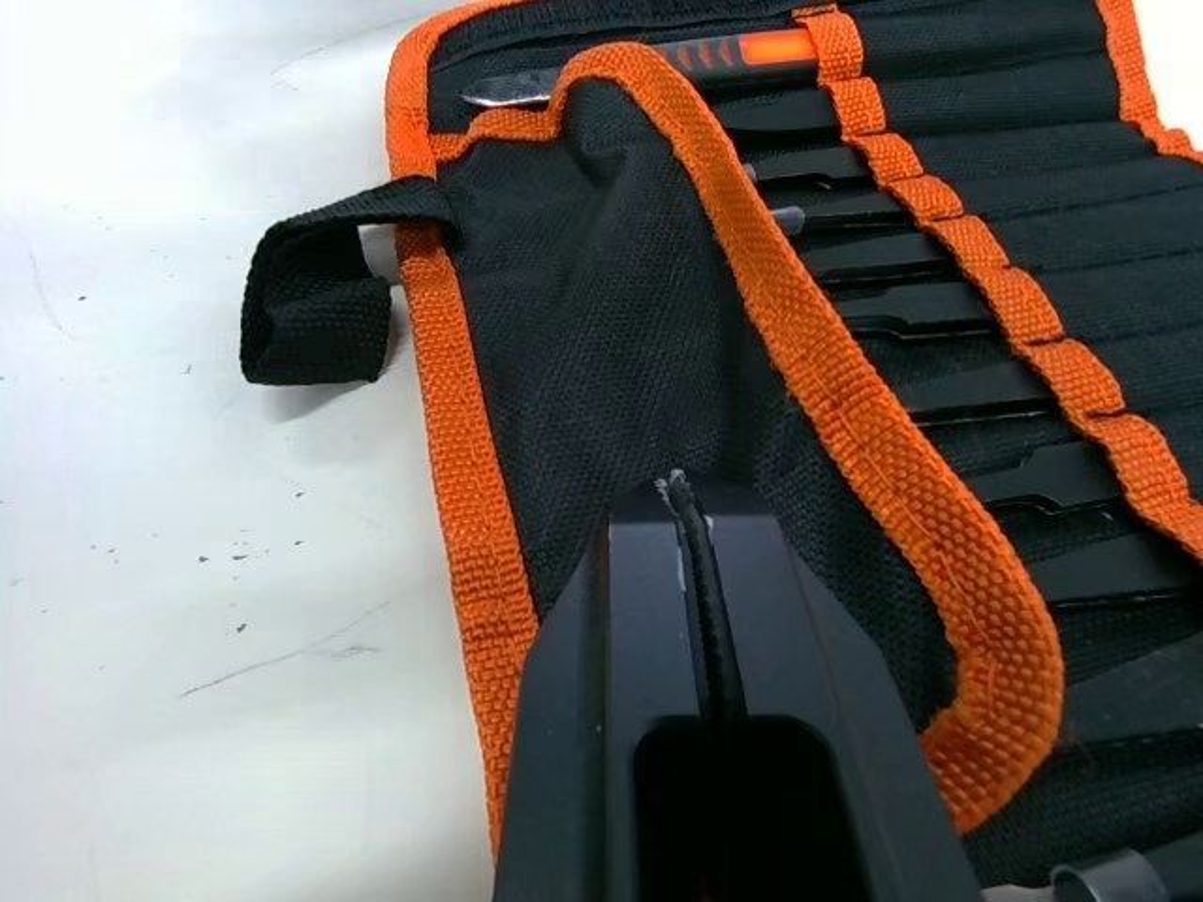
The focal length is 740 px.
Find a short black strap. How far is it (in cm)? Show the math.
Pixel: (314, 309)
Endpoints: (262, 242), (389, 304)
Size in the image = sqrt((389 - 262)^2 + (304 - 242)^2) = 141 px
Physical size ≈ 2.2 cm
Distance from the camera = focal length * physical size / size in the image = 740 * 2.2 / 141 = 11.5 cm
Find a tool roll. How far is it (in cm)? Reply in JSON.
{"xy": [878, 282], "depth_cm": 13.1}
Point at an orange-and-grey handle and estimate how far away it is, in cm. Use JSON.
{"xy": [724, 61], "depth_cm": 15.2}
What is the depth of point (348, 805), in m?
0.09
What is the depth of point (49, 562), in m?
0.10
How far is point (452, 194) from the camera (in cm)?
14.1
